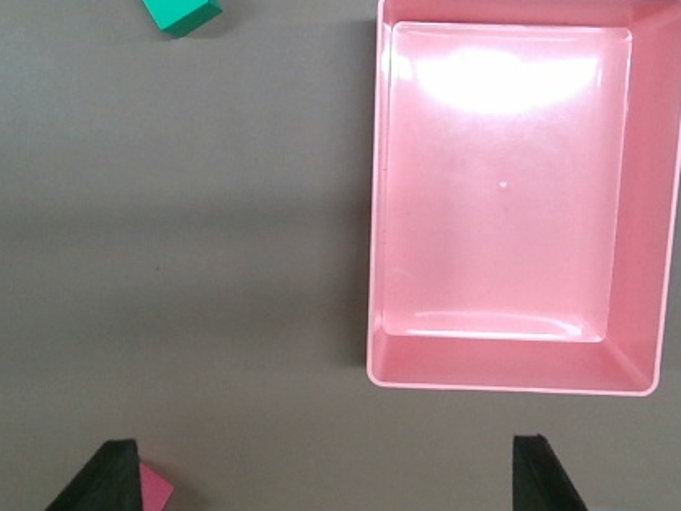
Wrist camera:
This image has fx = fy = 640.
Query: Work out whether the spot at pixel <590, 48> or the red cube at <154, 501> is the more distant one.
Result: the red cube at <154, 501>
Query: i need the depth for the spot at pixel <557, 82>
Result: 567 mm
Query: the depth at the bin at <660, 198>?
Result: 513 mm
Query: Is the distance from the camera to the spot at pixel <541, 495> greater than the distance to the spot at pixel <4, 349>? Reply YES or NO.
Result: NO
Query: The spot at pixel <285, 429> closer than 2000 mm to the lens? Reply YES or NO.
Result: YES
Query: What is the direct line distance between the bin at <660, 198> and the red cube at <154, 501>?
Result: 560 mm
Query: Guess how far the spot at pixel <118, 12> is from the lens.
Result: 584 mm
